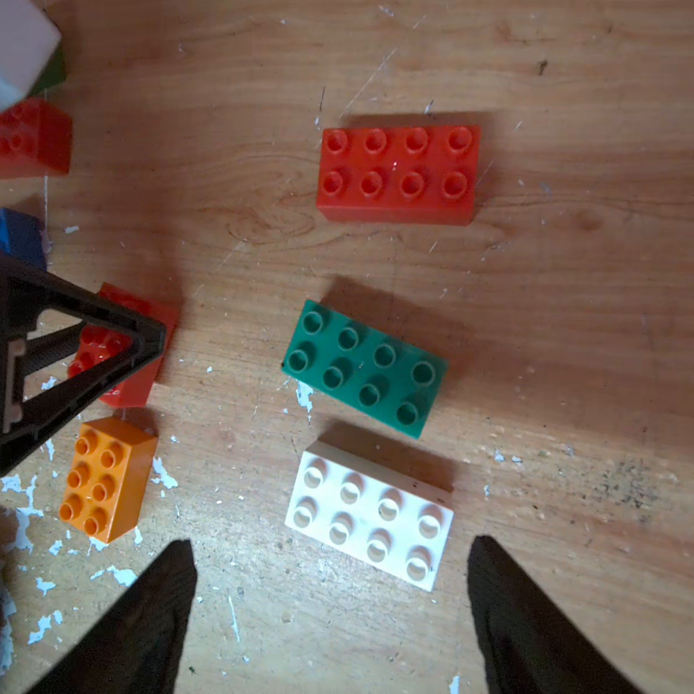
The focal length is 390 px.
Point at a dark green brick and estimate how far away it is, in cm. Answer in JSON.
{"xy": [385, 377], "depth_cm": 15.7}
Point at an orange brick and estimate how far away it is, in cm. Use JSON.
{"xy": [115, 449], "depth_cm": 19.2}
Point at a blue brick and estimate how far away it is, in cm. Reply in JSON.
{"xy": [7, 227], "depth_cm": 21.3}
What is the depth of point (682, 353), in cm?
14.7
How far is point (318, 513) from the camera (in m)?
0.16
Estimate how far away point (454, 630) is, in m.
0.17
